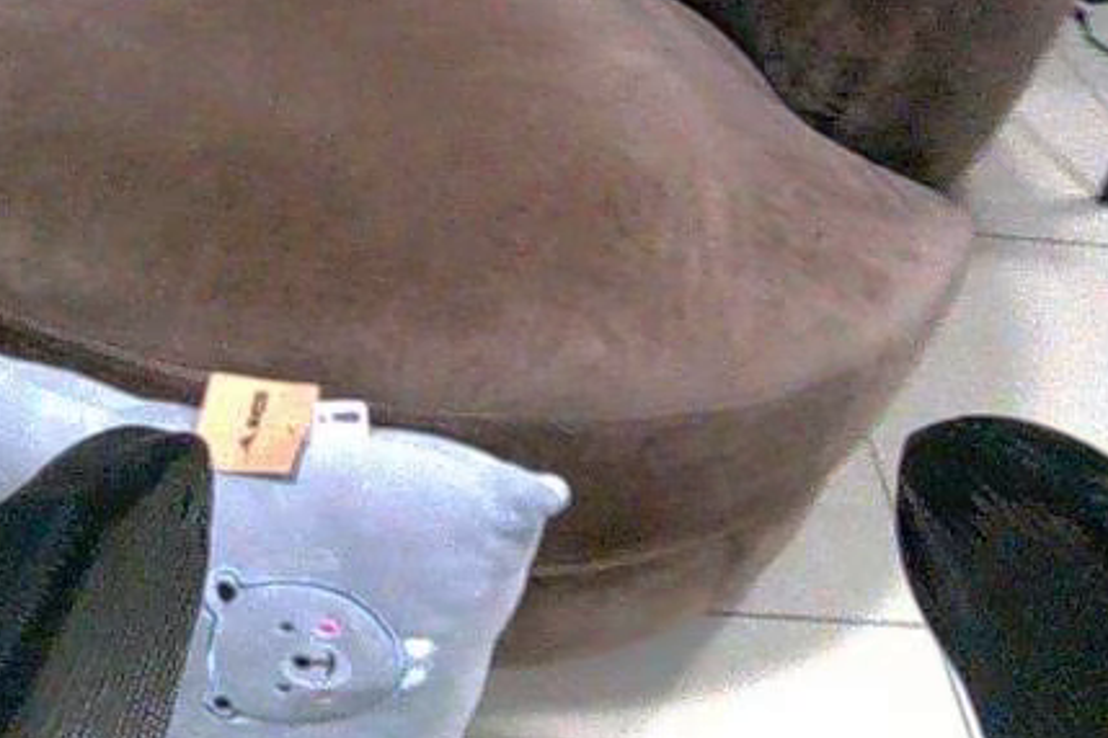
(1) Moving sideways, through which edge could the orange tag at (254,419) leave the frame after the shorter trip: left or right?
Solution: left
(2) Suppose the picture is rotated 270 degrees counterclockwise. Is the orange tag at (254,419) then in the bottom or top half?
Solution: top
